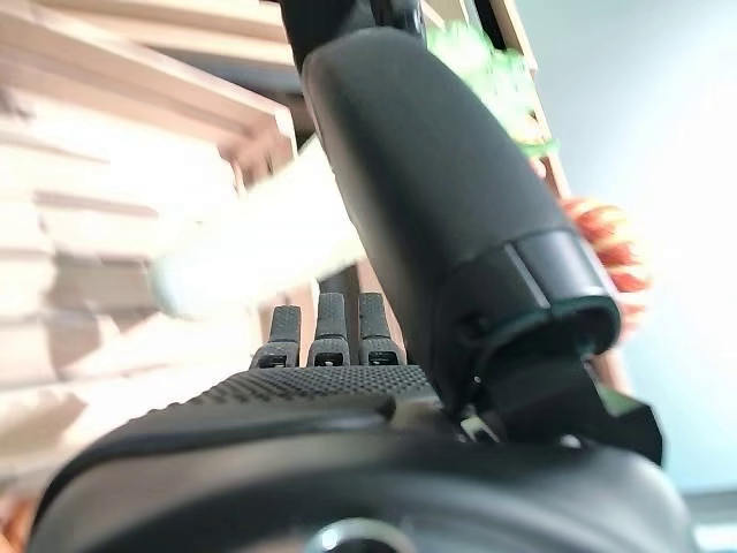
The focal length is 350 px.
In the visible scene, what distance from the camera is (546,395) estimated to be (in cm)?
5.7

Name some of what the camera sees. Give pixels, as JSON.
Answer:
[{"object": "white stalk", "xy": [253, 249]}]

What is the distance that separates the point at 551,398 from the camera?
0.06m
